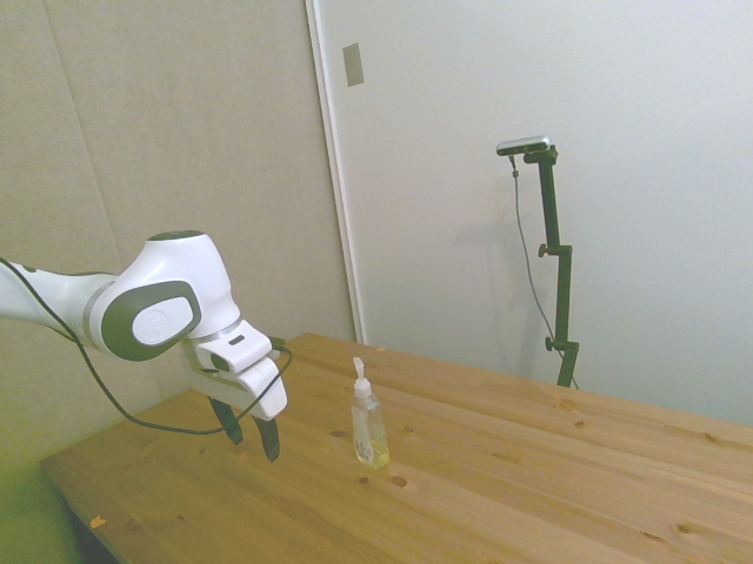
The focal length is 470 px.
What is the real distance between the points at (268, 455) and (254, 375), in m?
0.153
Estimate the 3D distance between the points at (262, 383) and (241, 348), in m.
0.053
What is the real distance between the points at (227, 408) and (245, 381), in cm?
15.9
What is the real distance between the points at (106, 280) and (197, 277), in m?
0.105
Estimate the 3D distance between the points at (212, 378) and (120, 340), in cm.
18.2
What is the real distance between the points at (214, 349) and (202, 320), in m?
0.043
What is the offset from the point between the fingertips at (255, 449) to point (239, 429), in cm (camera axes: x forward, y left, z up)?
2.2, 3.2, 2.4
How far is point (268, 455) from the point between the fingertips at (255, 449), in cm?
5.3
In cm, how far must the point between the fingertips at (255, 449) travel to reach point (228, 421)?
6.0
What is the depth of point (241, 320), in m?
0.638
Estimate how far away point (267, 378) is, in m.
0.602
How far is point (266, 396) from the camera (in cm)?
59.9
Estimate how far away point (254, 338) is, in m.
0.613
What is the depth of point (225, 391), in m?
0.655
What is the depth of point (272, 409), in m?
0.606
